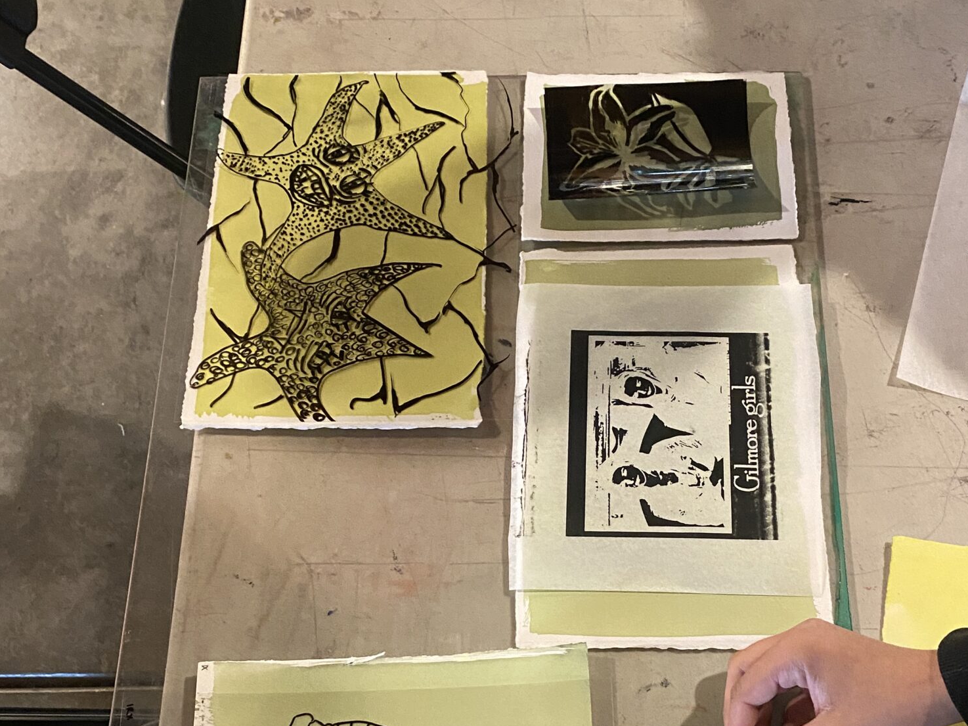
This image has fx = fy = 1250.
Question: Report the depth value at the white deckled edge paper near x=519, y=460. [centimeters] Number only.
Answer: 78.7

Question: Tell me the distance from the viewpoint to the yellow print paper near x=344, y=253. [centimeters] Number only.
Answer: 83.2

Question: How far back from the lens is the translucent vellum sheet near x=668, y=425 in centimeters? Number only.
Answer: 79.0

